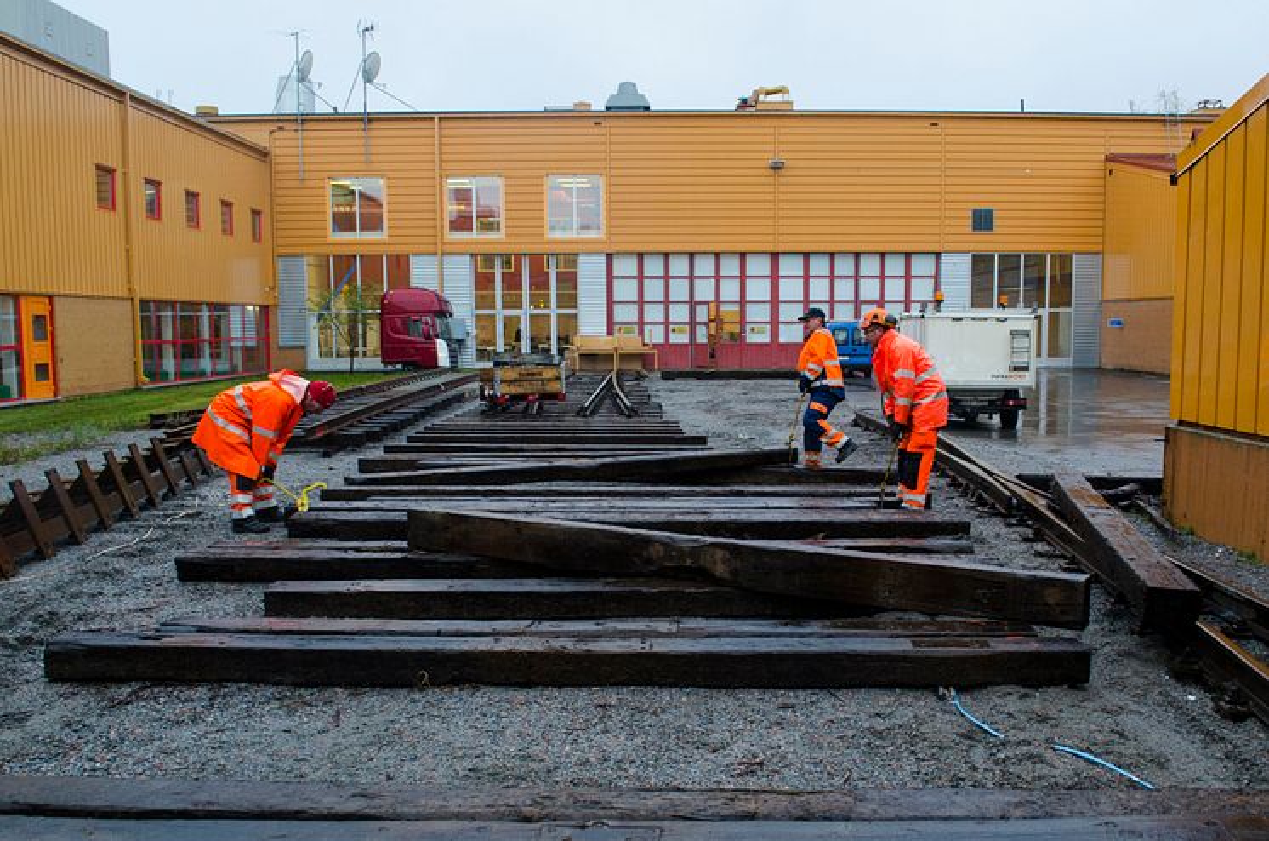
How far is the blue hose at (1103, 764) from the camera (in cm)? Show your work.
Endpoints: (1053, 743), (1155, 787)
Actual size ≈ 42.9 cm
Apparent size = sqrt((1155 - 1053)^2 + (787 - 743)^2) = 111 px
Focal length ≈ 1070 px
Depth = focal length * actual size / apparent size = 1070 * 42.9 / 111 = 413.5 cm
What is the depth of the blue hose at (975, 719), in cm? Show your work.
Endpoints: (948, 690), (1003, 739)
Actual size ≈ 30.7 cm
Apparent size = sqrt((1003 - 948)^2 + (739 - 690)^2) = 74 px
Depth = focal length * actual size / apparent size = 1070 * 30.7 / 74 = 443.9 cm
